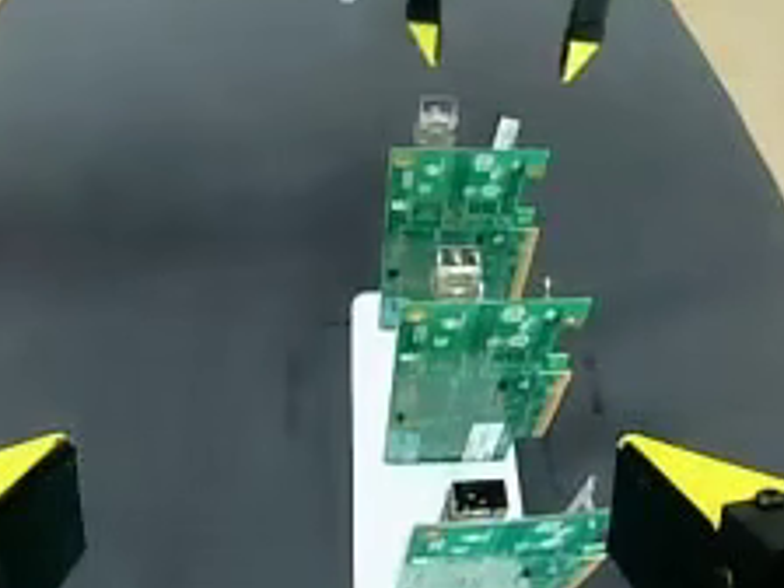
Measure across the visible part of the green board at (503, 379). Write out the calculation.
True span ≈ 6.8 cm
Opposite edges: (393, 379), (568, 379)
Span in the image = 568 − 393 = 175 px
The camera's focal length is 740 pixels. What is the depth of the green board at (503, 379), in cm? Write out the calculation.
Depth = focal length × true span / span in the image = 740 × 6.8 / 175 = 28.8 cm
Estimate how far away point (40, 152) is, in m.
0.505
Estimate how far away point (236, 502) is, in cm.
32.8
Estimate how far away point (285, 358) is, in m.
0.392
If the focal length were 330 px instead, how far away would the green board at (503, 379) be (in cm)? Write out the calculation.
Depth = focal length × true span / span in the image = 330 × 6.8 / 175 = 12.8 cm
